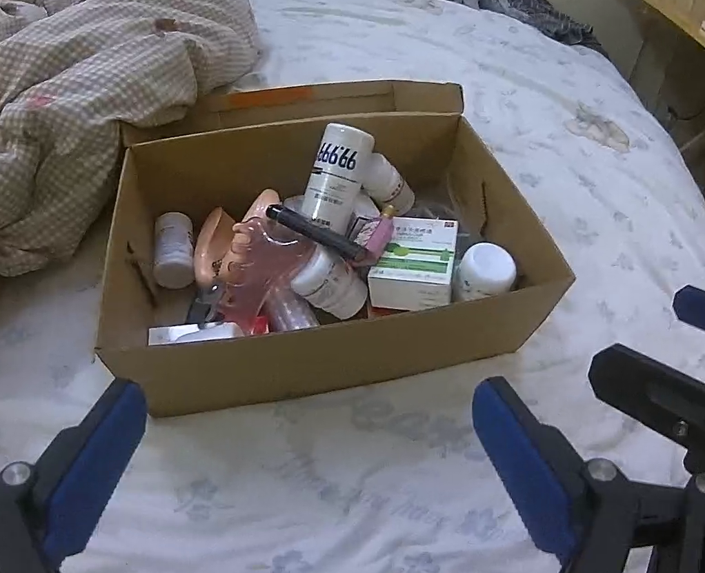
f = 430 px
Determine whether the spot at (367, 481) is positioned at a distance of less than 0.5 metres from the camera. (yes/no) yes
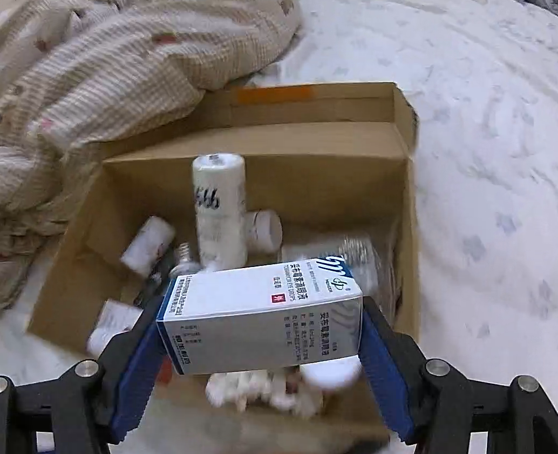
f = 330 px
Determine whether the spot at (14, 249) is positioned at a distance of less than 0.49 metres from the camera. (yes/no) yes
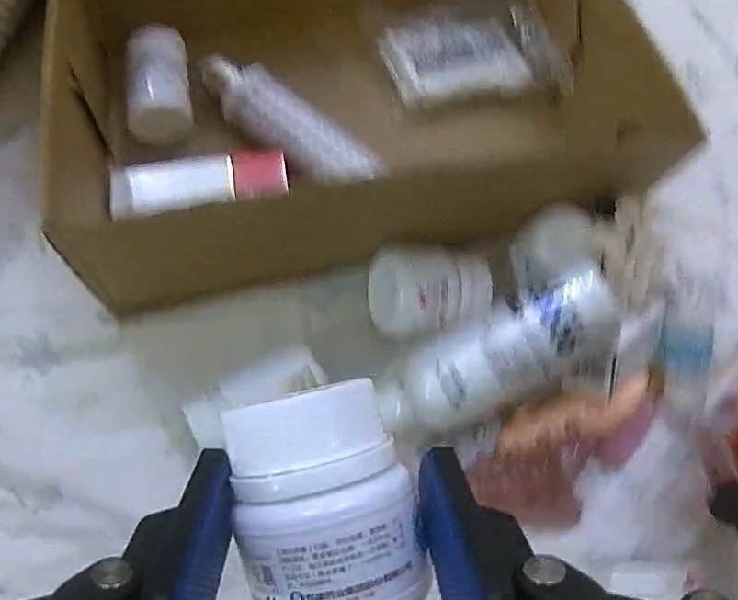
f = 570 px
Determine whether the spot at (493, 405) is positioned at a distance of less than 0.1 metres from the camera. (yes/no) no
